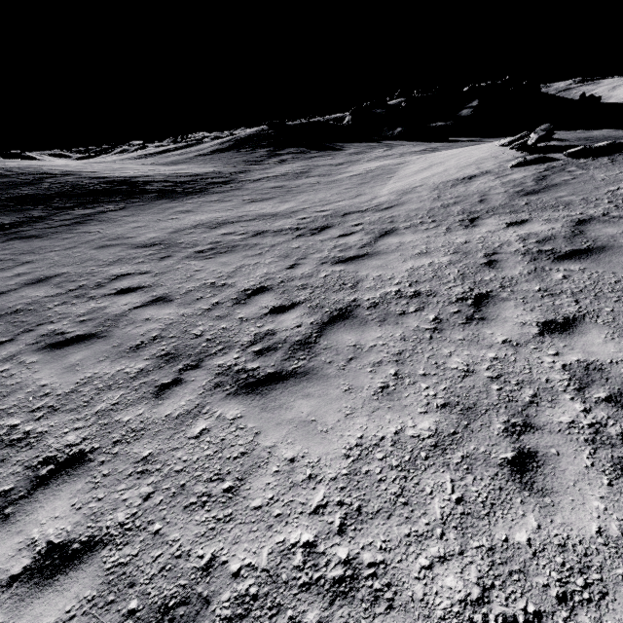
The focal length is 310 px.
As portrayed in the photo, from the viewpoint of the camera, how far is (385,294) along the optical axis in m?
5.49

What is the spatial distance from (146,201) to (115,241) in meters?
6.11

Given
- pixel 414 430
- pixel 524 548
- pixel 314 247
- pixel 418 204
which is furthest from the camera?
pixel 418 204

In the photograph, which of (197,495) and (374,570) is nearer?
(374,570)

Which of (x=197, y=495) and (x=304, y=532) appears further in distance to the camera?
(x=197, y=495)

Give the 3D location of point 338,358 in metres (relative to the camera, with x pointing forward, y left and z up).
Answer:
(4.28, -0.37, -0.65)

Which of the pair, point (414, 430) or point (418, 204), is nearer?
point (414, 430)

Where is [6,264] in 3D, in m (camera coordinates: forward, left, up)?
(9.55, 9.35, 1.45)

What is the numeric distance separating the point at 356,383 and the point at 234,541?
6.63 feet

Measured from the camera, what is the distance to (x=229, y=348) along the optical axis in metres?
4.91

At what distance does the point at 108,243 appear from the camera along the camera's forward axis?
413 inches

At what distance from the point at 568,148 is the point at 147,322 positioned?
14.6m

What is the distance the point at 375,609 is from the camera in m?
2.00

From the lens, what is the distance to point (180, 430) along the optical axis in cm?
357

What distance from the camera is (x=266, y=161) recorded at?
82.7ft

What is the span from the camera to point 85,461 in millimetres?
3365

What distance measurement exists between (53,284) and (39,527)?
7.10 meters

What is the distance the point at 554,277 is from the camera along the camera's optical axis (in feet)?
16.5

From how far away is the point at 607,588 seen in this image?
1.93 metres

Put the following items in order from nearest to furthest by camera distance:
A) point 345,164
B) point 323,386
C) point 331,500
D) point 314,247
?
point 331,500 → point 323,386 → point 314,247 → point 345,164

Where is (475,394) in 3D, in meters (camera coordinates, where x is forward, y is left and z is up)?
(3.39, -1.79, -0.91)

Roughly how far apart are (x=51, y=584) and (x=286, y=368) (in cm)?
283

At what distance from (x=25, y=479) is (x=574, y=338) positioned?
644 centimetres
